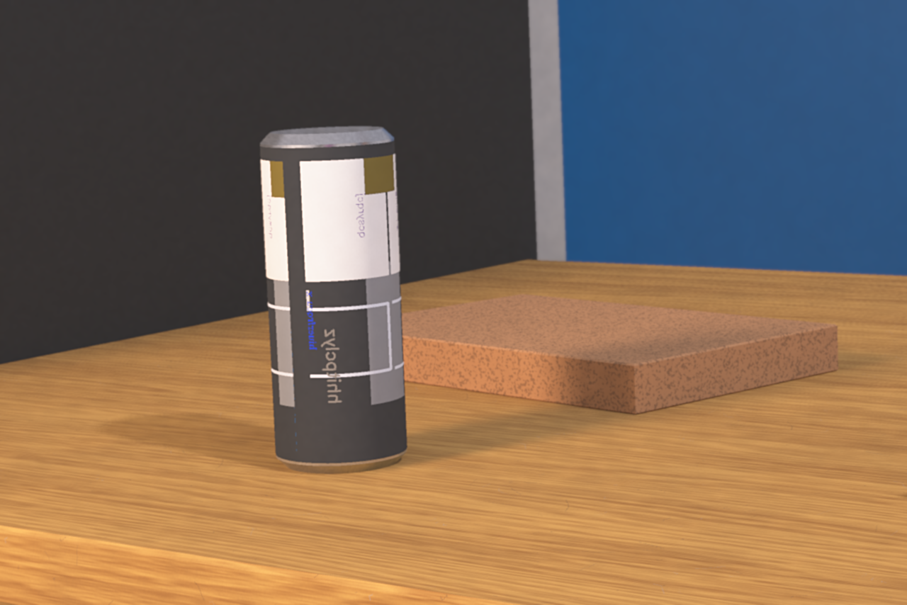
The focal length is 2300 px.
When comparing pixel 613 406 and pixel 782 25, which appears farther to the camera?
pixel 782 25

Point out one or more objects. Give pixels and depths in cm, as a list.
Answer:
- can [334, 298]: 89.3 cm

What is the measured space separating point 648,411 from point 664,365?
22mm

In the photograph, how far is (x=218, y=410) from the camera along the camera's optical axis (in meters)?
1.059

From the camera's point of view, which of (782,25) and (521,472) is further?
(782,25)

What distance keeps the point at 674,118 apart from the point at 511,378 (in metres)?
1.471

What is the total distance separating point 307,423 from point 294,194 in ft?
0.296

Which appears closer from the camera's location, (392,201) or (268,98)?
(392,201)

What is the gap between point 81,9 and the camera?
49.66 inches

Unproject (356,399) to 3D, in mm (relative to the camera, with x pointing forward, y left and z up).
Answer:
(899, 38, -38)

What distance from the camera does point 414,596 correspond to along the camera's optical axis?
2.369ft

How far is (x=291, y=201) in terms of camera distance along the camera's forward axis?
891 millimetres

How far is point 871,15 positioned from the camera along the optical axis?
2344mm

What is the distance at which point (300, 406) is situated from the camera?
90.2 cm

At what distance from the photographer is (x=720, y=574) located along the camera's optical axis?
726mm

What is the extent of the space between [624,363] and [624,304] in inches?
7.43

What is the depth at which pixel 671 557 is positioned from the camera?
0.751m

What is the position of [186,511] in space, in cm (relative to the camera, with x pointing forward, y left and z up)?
(84.9, 9.9, -7.7)
